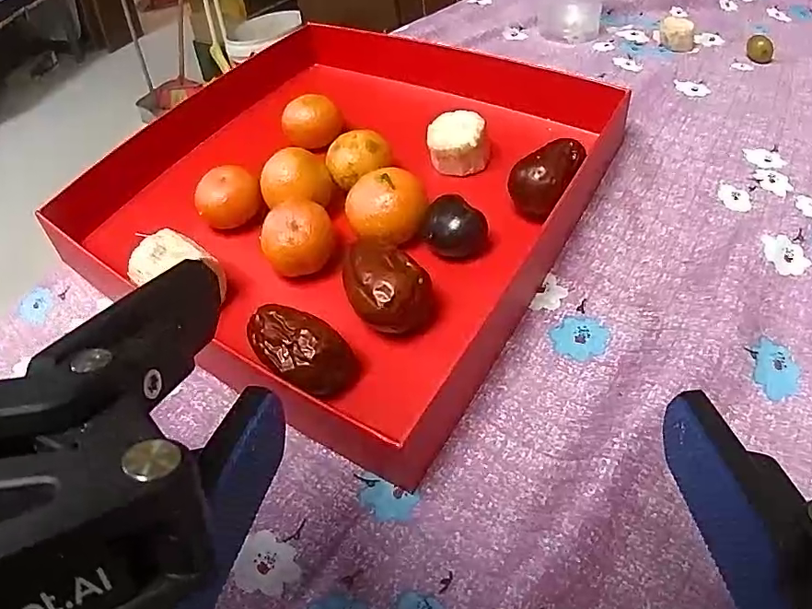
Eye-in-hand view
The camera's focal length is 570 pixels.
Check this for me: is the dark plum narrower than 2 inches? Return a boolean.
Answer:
true
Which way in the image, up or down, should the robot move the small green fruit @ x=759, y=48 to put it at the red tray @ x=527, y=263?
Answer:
down
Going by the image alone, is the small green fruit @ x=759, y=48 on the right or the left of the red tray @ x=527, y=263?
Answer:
right
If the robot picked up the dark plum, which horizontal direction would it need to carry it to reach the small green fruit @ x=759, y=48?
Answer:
right
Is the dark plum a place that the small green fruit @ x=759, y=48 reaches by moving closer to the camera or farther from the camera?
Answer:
closer
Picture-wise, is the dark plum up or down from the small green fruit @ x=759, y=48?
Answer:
down
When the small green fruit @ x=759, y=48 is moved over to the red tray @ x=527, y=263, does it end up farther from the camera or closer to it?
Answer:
closer
